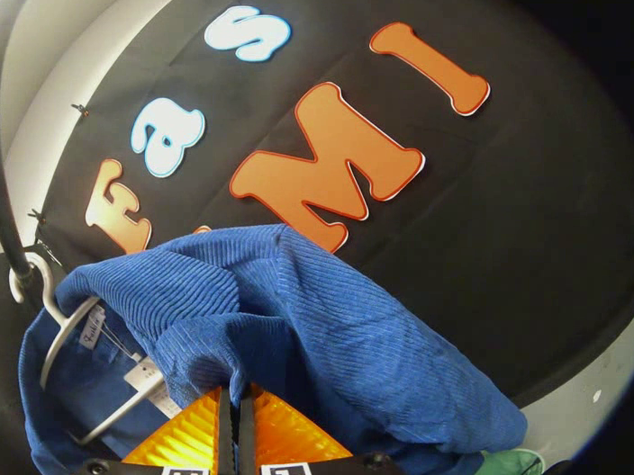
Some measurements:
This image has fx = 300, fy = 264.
### What's the depth of the spot at pixel column 289, row 320 in this frame? I need it in inches. Number only.
6.3

### Which has the larger distance to the camera, the spot at pixel column 207, row 62 or the spot at pixel column 210, row 244?
spot at pixel column 207, row 62

### What is the Euclidean distance between the spot at pixel column 134, row 75 and the spot at pixel column 210, row 244? I need it in inches. Number only.
33.6

### The spot at pixel column 405, row 214 closer than the spot at pixel column 4, row 195? (yes/no)
No.

